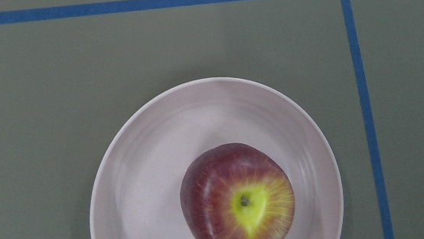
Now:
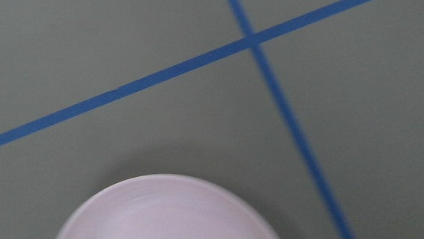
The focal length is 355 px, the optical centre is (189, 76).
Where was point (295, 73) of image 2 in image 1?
[373, 25]
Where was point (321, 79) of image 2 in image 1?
[392, 36]
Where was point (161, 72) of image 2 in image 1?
out of view
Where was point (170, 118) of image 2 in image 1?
[253, 35]
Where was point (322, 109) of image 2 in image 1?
[388, 62]
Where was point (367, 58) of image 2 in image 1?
out of view
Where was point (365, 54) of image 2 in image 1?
out of view
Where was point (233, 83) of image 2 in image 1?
[318, 19]
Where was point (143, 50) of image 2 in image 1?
out of view
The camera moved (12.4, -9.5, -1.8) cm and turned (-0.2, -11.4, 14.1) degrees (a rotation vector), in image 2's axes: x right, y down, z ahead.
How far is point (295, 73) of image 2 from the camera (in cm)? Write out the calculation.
Match in image 1: (373, 25)
Lens distortion: small
With the camera's turn undone = (373, 25) rotated by (0.2, 11.4, -14.1) degrees = (452, -42)
Disparity in x = 452 − 295 = 157 px
Pixels from centre = 452 − 189 = 263 px
Depth = (focal length × move right − pixels from centre × move ahead) / disparity = (355 × 12.4 − 263 × (-1.8)) / 157 = (4402 − (-473.4)) / 157 = 4875.4 / 157 = 31.1 cm
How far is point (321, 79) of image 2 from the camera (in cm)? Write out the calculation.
Match in image 1: (392, 36)
Lens distortion: small
With the camera's turn undone = (392, 36) rotated by (0.2, 11.4, -14.1) degrees = (479, -36)
Disparity in x = 479 − 321 = 158 px
Pixels from centre = 479 − 189 = 290 px
Depth = (focal length × move right − pixels from centre × move ahead) / disparity = (355 × 12.4 − 290 × (-1.8)) / 158 = (4402 − (-522)) / 158 = 4924 / 158 = 31.2 cm
